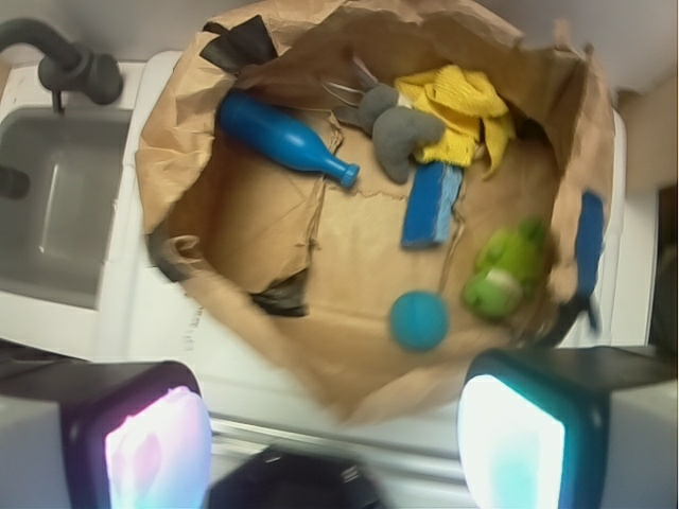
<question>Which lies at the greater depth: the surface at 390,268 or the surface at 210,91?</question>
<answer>the surface at 390,268</answer>
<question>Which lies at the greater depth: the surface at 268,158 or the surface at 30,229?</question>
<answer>the surface at 30,229</answer>
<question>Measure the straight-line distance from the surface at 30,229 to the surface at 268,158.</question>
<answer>10.0 inches</answer>
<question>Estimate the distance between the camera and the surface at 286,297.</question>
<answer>10.4 inches</answer>
